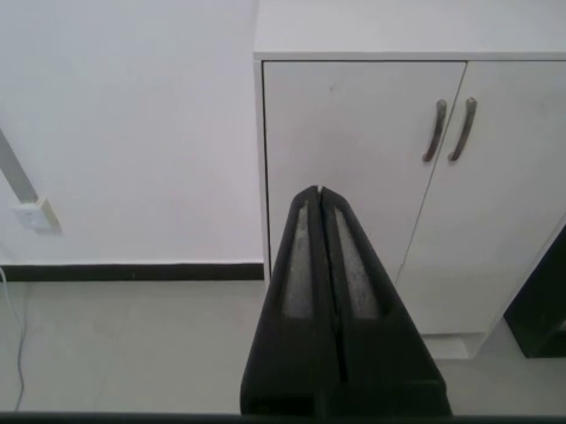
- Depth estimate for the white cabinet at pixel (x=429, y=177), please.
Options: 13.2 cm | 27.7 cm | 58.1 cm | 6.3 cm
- 58.1 cm
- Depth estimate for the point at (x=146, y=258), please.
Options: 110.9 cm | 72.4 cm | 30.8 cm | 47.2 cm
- 110.9 cm
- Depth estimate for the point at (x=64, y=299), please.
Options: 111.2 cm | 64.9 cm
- 111.2 cm
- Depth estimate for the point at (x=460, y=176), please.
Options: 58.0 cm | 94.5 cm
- 58.0 cm
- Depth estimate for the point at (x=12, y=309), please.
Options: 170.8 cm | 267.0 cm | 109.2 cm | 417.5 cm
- 109.2 cm
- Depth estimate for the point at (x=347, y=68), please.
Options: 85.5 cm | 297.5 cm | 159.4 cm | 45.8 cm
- 45.8 cm
